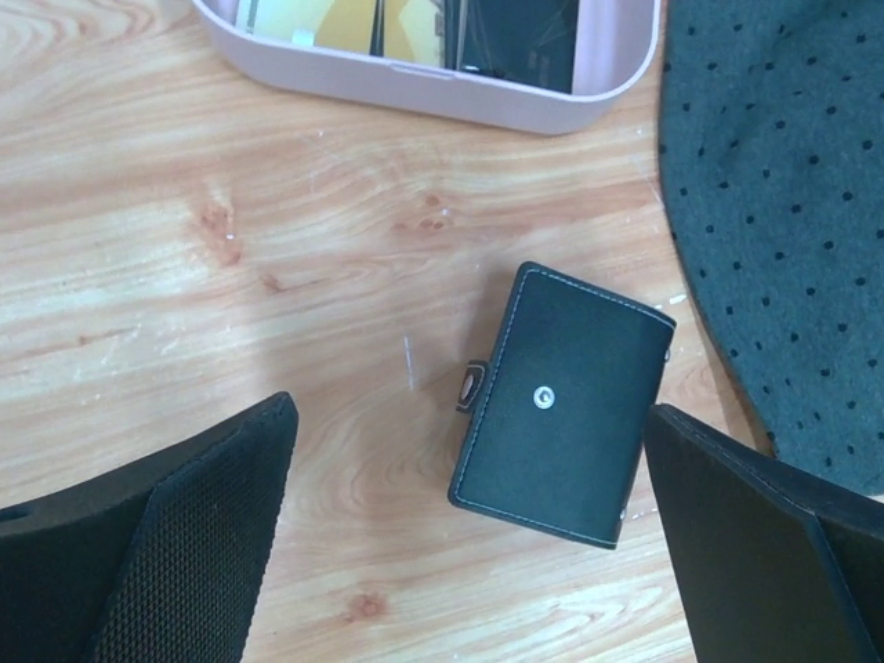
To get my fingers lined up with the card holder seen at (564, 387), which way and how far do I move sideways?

0.037 meters right

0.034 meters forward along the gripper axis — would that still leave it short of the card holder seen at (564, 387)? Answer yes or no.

Yes

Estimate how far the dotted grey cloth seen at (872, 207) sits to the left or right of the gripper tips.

0.181 meters right

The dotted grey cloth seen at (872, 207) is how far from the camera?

0.271 meters

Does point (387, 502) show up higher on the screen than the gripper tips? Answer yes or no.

No

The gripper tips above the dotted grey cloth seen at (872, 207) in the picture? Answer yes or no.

No

